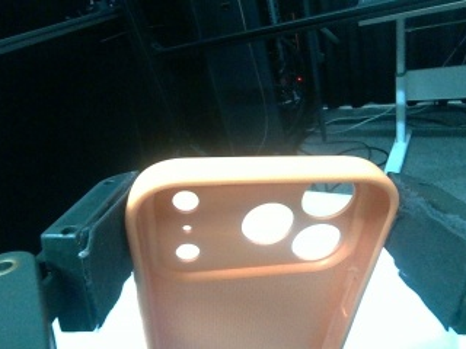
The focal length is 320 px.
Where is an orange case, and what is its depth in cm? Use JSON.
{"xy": [242, 295], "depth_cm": 9.5}
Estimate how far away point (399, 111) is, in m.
1.54
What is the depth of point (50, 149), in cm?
113.5
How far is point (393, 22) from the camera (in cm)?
176.3
